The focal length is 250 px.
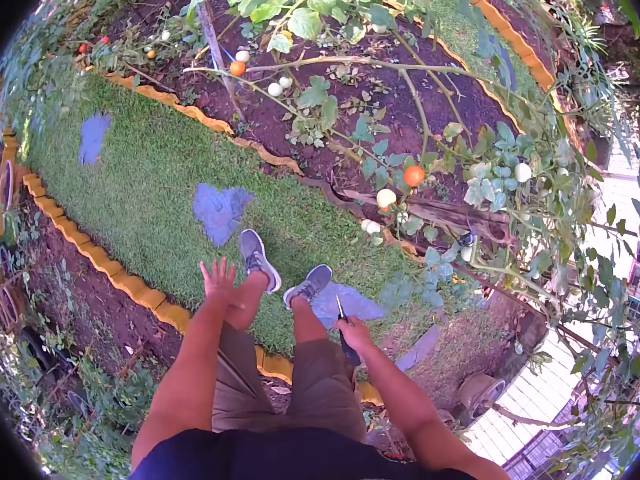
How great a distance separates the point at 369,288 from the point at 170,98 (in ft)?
4.169

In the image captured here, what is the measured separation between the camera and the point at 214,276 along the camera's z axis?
0.663 m

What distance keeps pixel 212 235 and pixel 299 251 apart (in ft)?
1.341

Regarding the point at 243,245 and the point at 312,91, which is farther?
the point at 243,245

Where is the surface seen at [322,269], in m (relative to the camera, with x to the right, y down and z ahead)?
(0.010, 0.135, 1.140)

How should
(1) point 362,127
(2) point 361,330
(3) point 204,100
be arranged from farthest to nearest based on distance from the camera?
(3) point 204,100 → (2) point 361,330 → (1) point 362,127

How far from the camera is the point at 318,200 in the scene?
109.5 cm

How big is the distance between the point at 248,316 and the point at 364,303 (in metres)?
0.696

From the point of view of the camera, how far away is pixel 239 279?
3.740ft

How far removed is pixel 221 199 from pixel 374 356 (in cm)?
88.0

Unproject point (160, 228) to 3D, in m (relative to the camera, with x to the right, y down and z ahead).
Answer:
(-0.775, -0.050, 1.006)

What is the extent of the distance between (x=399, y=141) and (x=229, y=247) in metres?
0.902

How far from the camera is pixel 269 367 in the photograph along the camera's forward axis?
114.8cm

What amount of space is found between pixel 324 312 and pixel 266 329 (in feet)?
1.055

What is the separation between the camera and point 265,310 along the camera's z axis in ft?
3.885

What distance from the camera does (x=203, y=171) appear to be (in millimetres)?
973

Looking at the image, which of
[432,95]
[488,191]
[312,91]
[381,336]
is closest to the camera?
[488,191]

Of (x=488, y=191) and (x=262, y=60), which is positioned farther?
(x=262, y=60)

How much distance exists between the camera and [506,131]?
0.180 metres

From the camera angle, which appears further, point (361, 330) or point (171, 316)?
point (171, 316)

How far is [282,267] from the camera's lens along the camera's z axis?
1.149 meters

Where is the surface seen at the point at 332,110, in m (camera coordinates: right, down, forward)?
(0.018, -0.195, 0.333)

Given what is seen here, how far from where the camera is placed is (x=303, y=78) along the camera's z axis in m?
0.866
